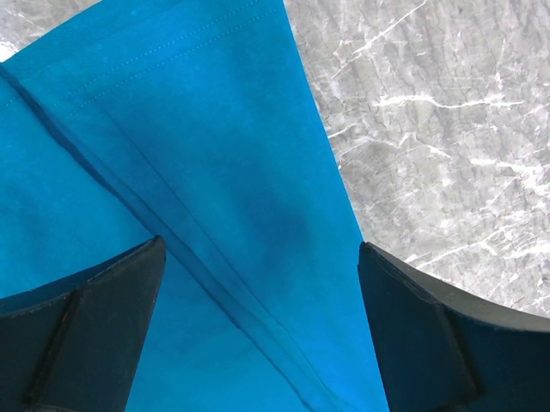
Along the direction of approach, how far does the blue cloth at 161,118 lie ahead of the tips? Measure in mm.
62 mm

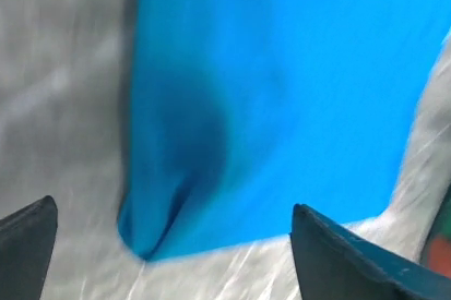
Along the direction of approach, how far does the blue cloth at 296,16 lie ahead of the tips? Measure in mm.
98 mm

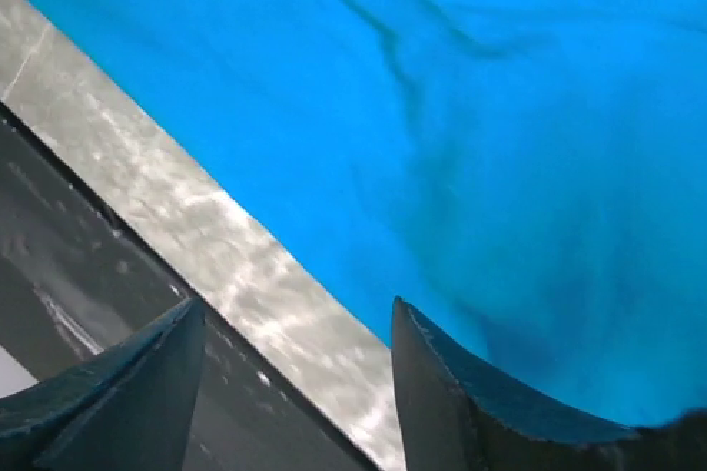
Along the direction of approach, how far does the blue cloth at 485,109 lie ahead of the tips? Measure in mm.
91 mm

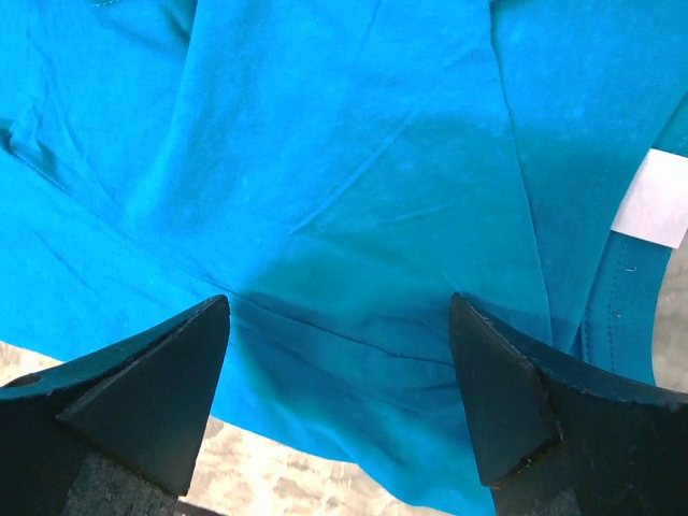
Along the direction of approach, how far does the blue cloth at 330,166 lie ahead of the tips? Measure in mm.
31 mm

